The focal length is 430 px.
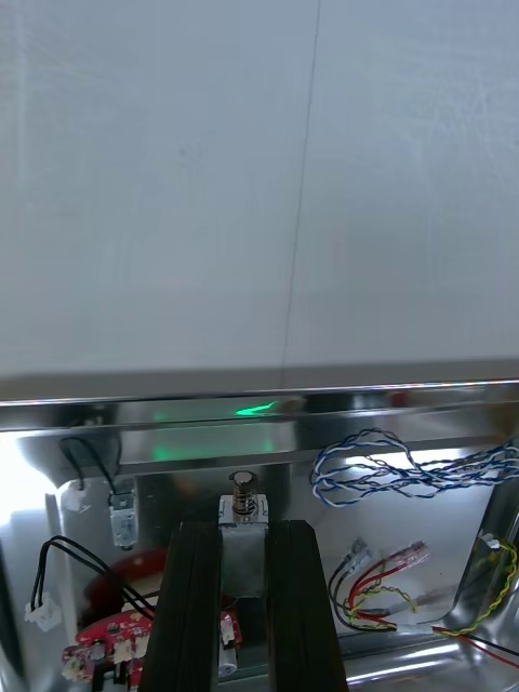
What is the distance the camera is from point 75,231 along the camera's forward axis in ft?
0.499

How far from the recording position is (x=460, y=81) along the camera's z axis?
158 mm

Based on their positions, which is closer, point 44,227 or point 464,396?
point 44,227

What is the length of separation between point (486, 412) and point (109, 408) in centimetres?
18.9

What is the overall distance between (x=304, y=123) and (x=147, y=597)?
0.239m

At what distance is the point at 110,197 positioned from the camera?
15.0 centimetres

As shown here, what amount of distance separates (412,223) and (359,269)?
29mm

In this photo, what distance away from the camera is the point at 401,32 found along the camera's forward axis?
0.484 feet

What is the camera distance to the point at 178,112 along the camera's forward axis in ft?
0.472

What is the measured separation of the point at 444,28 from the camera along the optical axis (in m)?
0.150

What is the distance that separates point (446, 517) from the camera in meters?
0.248

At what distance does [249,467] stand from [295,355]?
0.062 meters

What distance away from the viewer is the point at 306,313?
0.182 m

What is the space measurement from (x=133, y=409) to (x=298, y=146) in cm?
12.5

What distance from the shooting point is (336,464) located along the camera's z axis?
216mm

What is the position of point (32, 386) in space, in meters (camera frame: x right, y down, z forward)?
(-0.087, 0.021, 0.170)

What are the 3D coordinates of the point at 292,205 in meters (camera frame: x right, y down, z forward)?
(0.017, -0.050, 0.164)

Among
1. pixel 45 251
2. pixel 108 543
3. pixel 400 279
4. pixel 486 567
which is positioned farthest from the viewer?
pixel 486 567

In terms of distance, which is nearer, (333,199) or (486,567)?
(333,199)

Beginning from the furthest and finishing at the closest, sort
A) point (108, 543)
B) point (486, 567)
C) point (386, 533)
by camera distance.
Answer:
point (486, 567) → point (386, 533) → point (108, 543)

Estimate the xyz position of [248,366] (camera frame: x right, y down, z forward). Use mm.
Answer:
(0, 13, 186)

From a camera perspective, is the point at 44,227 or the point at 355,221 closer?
the point at 44,227

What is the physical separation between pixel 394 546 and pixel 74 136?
263mm
